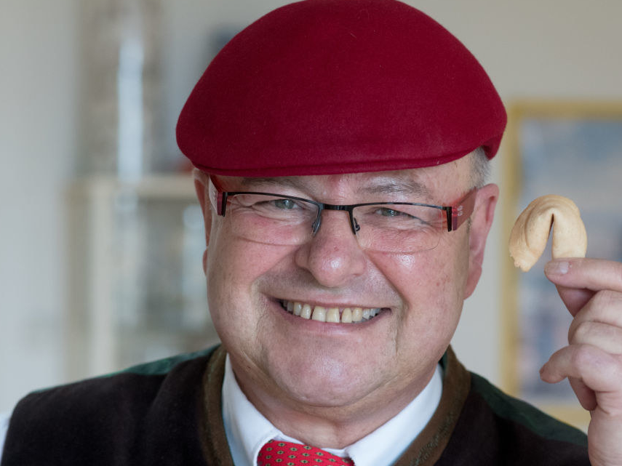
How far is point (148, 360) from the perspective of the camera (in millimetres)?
2712

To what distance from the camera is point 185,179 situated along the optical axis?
8.39ft

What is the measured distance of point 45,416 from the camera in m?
1.40

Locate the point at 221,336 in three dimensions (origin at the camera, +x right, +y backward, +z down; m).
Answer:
(-0.13, -1.22, 0.15)

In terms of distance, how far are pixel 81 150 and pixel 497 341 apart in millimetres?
1649

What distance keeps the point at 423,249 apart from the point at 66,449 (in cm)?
68

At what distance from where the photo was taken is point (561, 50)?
2.99 m

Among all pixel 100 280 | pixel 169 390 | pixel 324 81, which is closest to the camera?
pixel 324 81

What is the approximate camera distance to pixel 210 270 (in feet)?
4.10

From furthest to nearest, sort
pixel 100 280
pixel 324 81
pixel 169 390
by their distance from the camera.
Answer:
pixel 100 280 → pixel 169 390 → pixel 324 81

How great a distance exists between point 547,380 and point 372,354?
0.25m

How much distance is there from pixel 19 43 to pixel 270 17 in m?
1.67

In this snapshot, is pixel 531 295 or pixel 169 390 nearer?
pixel 169 390

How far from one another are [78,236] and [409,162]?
1.86m

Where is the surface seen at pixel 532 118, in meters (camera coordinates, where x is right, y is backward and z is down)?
(0.82, -2.98, -0.42)

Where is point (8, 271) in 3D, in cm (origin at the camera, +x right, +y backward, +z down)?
(-98, -263, 12)

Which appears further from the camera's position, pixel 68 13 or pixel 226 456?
pixel 68 13

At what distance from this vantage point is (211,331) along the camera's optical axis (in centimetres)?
273

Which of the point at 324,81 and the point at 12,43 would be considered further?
the point at 12,43

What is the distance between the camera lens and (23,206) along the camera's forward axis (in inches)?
105

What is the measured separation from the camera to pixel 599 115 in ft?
9.83

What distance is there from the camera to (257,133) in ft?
3.66

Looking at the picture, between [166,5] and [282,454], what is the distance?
199 centimetres
